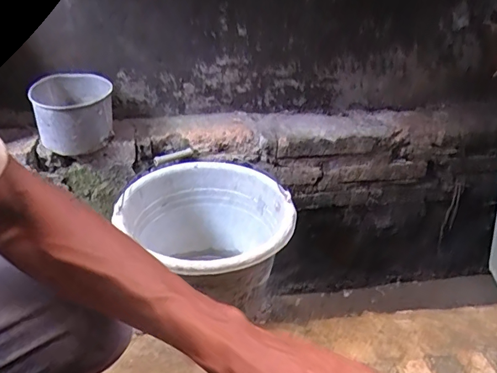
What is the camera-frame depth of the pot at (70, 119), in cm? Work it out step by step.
Opposite edges: (27, 97), (111, 97)
Physical size across the line of sight ≈ 14.3 cm
Apparent size = 111 - 27 = 84 px
Focal length ≈ 440 px
Depth = focal length * physical size / apparent size = 440 * 14.3 / 84 = 74.9 cm
